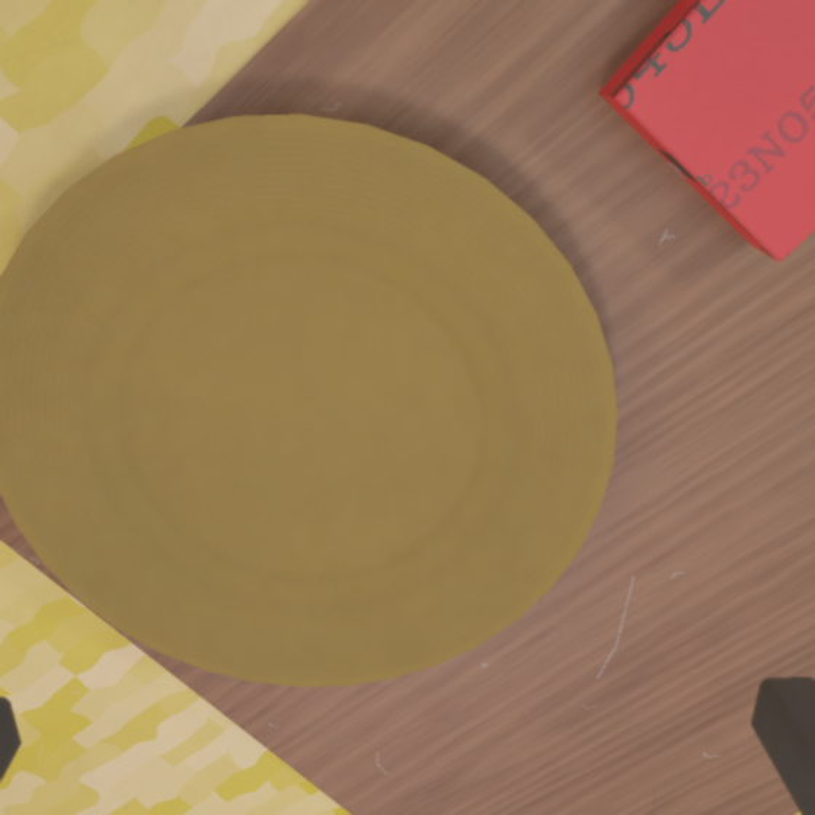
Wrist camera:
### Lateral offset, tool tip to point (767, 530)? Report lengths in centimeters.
Right by 13.7 centimeters.

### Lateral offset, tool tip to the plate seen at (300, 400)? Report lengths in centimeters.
Left by 2.8 centimeters.

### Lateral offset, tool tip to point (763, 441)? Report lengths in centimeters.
Right by 12.9 centimeters.

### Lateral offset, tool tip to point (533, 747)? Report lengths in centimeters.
Right by 6.0 centimeters.

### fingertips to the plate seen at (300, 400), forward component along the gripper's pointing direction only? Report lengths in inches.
6.0 inches.

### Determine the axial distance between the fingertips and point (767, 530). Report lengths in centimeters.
15.3 centimeters.

